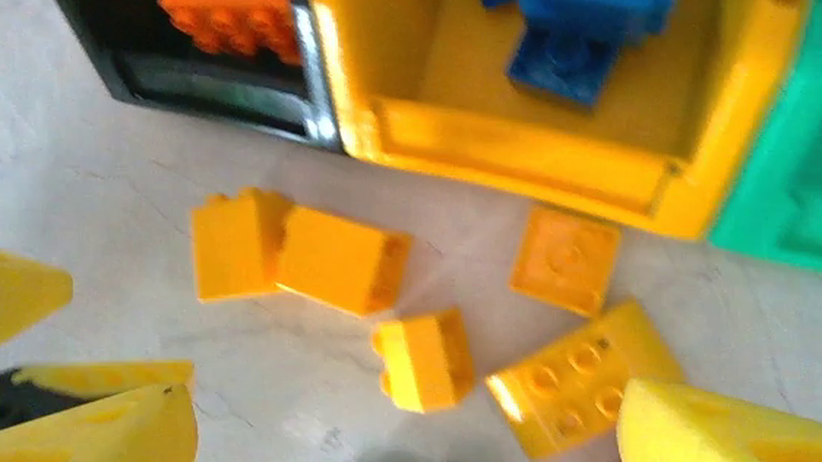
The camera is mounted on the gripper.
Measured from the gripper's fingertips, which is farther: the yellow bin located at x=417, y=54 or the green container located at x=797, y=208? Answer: yellow bin
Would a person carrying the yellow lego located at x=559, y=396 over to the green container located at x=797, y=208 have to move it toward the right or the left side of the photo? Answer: right
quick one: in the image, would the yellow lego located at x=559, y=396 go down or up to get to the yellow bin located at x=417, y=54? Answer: up
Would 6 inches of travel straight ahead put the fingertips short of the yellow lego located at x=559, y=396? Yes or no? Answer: no
